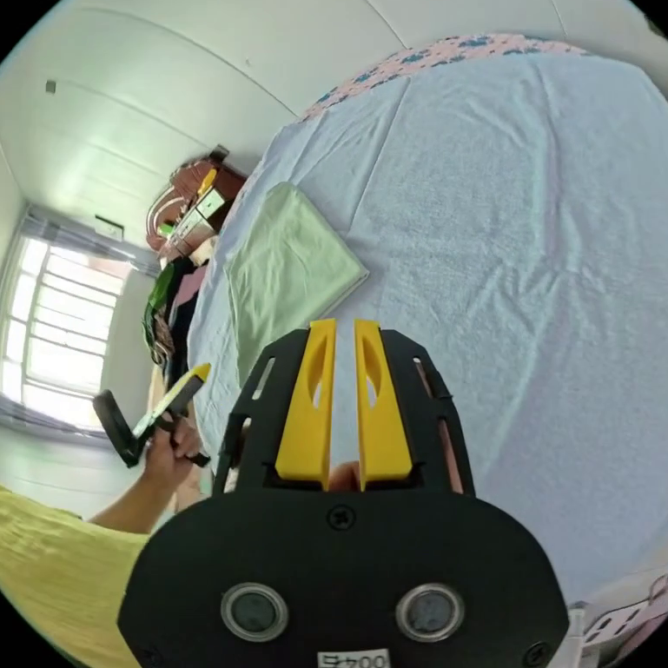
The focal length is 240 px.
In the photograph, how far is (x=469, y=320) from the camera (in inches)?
8.58

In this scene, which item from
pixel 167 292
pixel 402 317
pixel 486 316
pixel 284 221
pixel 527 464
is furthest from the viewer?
pixel 167 292

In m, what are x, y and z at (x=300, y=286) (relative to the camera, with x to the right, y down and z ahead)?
(-0.056, -0.077, 0.390)

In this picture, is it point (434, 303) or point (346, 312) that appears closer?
point (434, 303)

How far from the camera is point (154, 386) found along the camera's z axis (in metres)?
2.211

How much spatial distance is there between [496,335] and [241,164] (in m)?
1.598

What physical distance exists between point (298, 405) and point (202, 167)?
1683mm

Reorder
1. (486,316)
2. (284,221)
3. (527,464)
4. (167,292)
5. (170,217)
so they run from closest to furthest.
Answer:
(527,464) < (486,316) < (284,221) < (167,292) < (170,217)

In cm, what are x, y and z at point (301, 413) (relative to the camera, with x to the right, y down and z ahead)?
(-1.1, 2.5, 7.5)

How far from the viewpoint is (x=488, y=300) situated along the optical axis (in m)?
0.208

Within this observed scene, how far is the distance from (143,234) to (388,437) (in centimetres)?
341.2

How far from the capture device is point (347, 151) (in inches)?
16.91

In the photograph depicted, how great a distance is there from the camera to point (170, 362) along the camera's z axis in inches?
56.98

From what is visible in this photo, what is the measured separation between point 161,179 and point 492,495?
2.250 meters

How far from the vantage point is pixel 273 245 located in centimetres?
47.5

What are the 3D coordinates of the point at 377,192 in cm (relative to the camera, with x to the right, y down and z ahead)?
(6.6, -22.4, 34.3)

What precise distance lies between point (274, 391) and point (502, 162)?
1.181 ft

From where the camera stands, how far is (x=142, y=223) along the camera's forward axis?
2.021m

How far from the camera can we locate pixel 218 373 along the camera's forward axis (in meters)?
0.541

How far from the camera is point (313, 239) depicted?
0.396 m

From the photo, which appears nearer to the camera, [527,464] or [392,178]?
[527,464]

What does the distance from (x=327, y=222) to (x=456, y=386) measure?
33.4 cm

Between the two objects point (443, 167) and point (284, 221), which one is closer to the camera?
point (443, 167)
